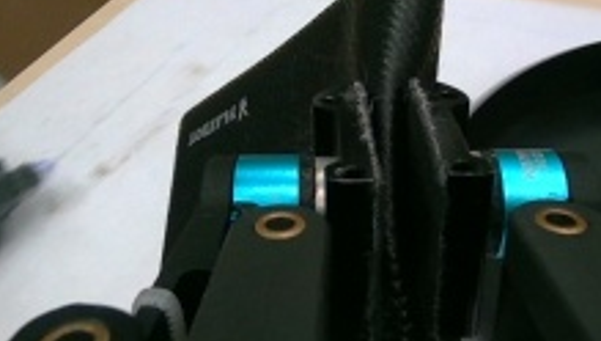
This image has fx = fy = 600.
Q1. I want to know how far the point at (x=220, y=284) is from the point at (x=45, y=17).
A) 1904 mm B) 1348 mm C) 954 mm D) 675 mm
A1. A

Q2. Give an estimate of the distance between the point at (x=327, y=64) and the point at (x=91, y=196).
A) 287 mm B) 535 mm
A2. A

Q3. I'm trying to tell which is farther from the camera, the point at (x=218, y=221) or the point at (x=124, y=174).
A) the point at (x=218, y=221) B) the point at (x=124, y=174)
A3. B

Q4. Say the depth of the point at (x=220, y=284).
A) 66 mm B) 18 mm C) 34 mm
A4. A

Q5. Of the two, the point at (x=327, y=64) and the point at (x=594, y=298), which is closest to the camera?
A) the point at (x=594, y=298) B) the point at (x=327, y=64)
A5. A

